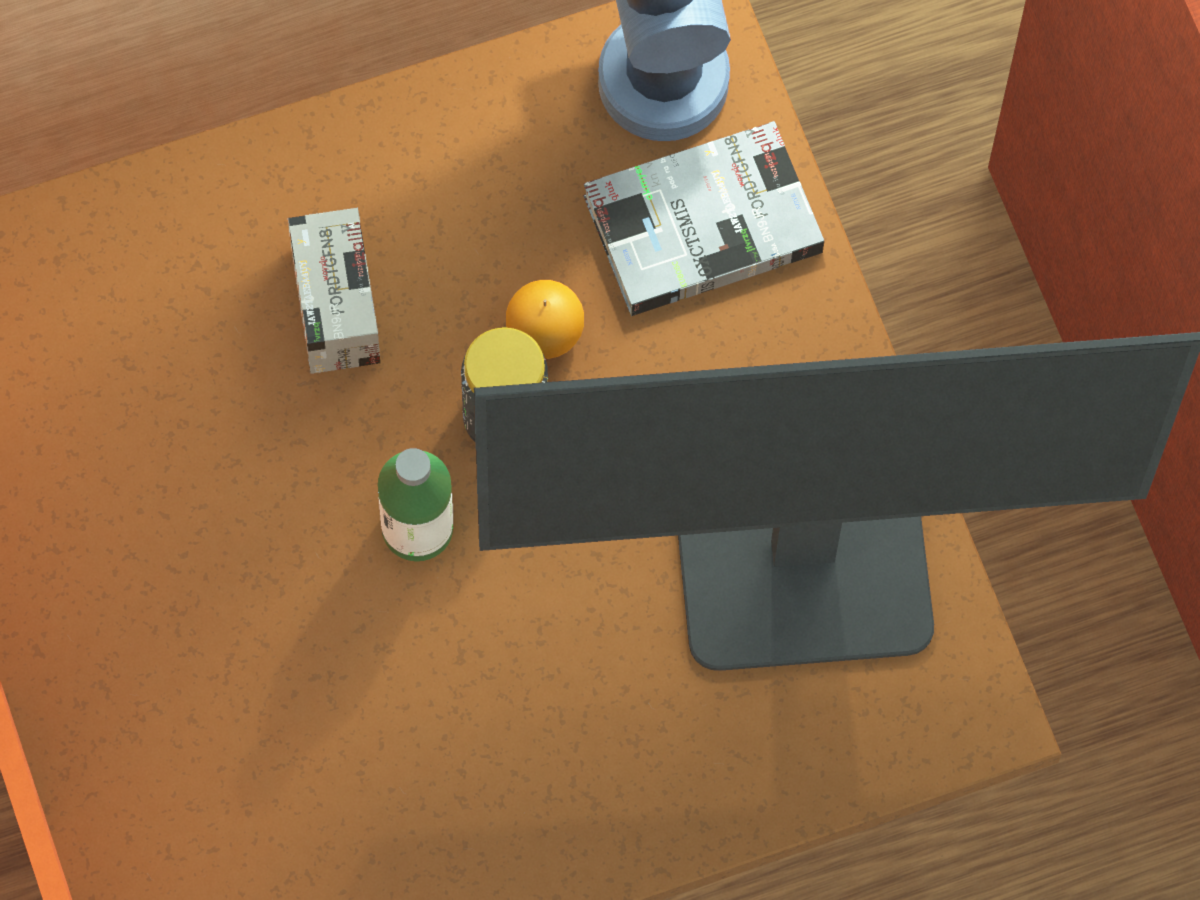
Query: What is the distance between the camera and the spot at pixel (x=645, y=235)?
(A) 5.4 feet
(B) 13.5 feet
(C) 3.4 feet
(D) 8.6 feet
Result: (B) 13.5 feet
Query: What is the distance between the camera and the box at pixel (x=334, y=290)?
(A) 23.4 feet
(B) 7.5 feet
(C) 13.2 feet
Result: (C) 13.2 feet
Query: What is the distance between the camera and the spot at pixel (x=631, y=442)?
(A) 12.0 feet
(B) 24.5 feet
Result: (A) 12.0 feet
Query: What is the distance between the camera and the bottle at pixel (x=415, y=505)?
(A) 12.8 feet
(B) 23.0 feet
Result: (A) 12.8 feet
